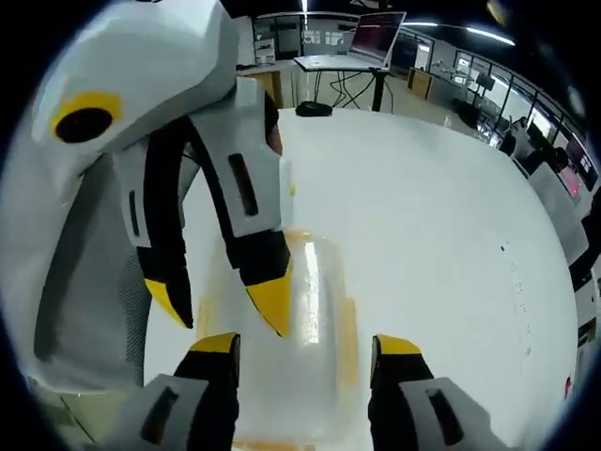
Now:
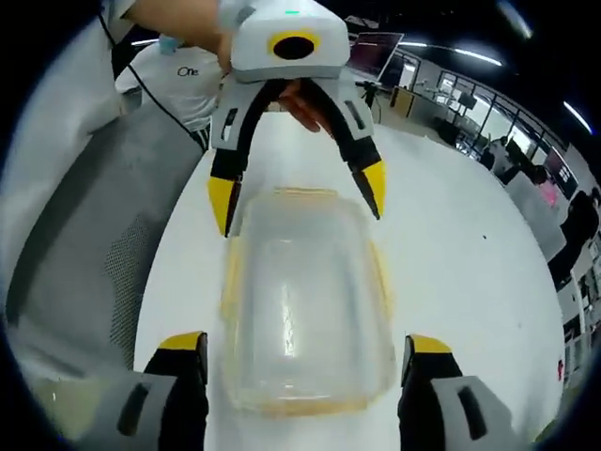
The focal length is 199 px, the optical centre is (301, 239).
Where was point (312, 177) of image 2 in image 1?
[302, 186]
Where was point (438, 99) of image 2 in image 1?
[455, 79]
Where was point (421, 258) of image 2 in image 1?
[415, 281]
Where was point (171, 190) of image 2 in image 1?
hidden
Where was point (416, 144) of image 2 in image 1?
[429, 133]
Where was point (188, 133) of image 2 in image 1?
hidden
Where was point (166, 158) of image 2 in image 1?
hidden
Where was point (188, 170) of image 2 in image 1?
[183, 184]
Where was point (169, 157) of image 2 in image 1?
hidden
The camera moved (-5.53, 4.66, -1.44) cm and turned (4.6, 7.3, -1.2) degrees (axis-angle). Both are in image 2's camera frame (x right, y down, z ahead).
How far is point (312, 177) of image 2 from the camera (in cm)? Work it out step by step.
Same point in image 1: (302, 186)
Lens distortion: small
Without the rotation = (302, 186) rotated by (-4.6, -7.3, 1.2) degrees = (278, 202)
Disparity in x = 278 - 312 = -34 px
Pixels from centre = 278 - 301 = -23 px
Depth = (focal length * move right - pixels from centre * move ahead) / disparity = (199 * (-5.53) - (-23) * (-1.44)) / (-34) = (-1100.47 - 33.12) / (-34) = -1133.59 / (-34) = 33.3 cm
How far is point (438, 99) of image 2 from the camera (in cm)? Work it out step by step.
Same point in image 1: (455, 79)
Lens distortion: too large to triangulate
Estimated depth: about 306.2 cm
